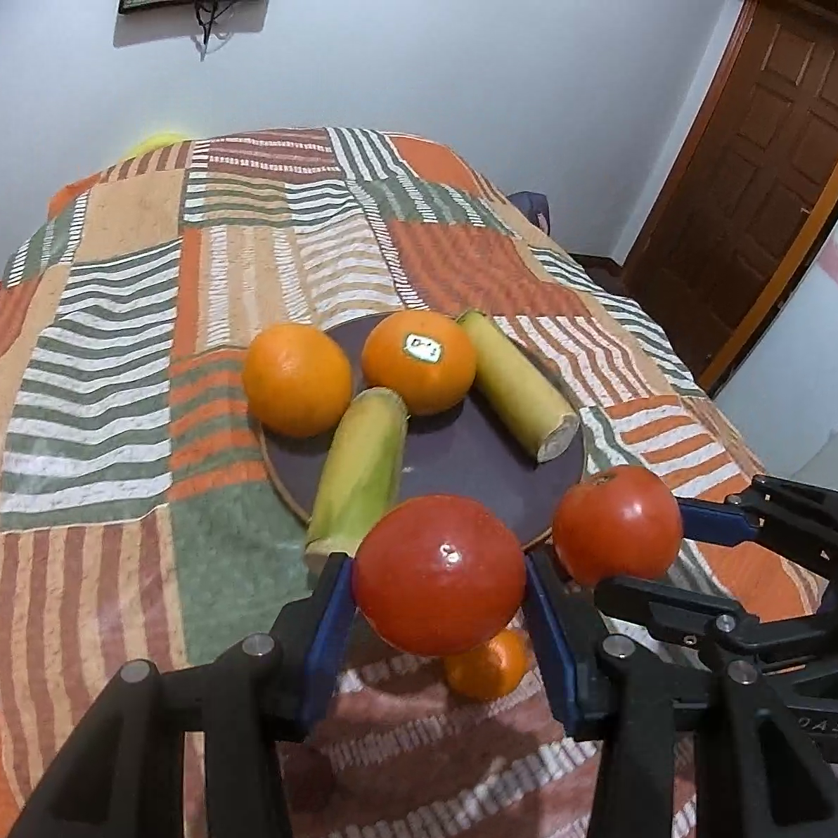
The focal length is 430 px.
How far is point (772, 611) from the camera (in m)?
0.23
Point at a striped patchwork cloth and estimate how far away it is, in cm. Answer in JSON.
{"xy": [88, 422], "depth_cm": 21.0}
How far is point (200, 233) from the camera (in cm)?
33.3
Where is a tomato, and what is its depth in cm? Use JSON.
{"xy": [440, 574], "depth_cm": 9.6}
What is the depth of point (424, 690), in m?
0.16
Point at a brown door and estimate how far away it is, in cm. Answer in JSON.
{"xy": [763, 176], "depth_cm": 117.8}
